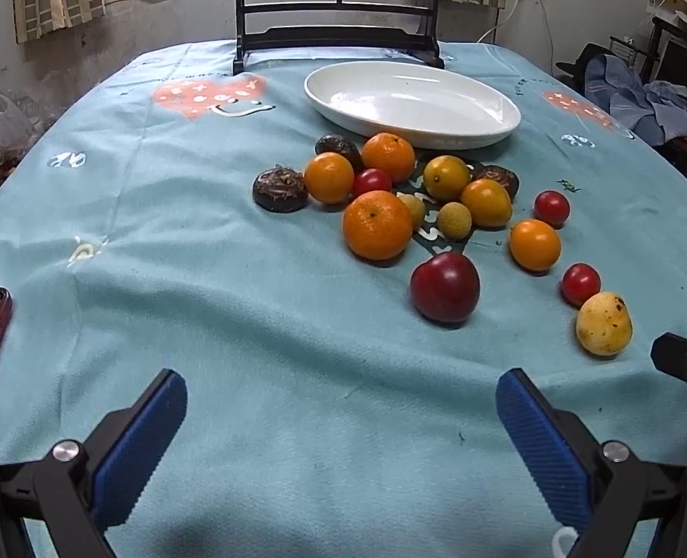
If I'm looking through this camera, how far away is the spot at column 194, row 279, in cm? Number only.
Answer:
22.1
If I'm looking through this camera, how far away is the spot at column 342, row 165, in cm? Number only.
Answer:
26.9
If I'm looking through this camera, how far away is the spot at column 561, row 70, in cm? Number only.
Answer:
118.4
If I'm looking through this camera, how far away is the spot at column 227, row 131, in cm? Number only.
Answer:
36.4
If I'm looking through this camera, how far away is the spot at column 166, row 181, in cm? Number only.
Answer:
29.5
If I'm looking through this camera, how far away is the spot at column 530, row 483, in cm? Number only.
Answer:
14.0
